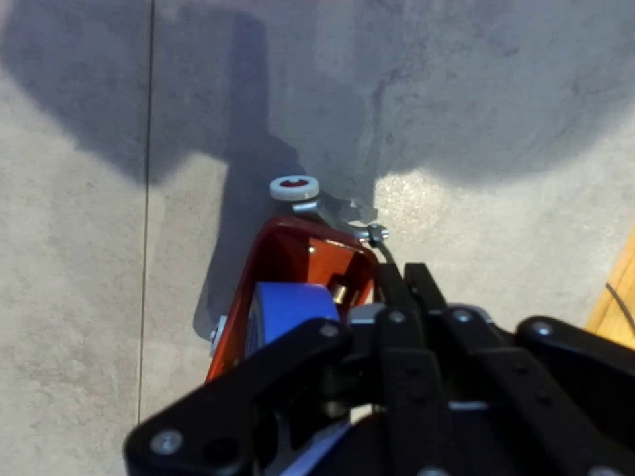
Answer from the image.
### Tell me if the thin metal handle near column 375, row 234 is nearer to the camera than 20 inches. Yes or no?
yes

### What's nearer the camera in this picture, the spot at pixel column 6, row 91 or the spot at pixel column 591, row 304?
the spot at pixel column 6, row 91

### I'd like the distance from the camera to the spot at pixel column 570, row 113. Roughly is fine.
roughly 8 inches

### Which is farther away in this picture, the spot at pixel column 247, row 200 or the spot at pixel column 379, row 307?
the spot at pixel column 247, row 200

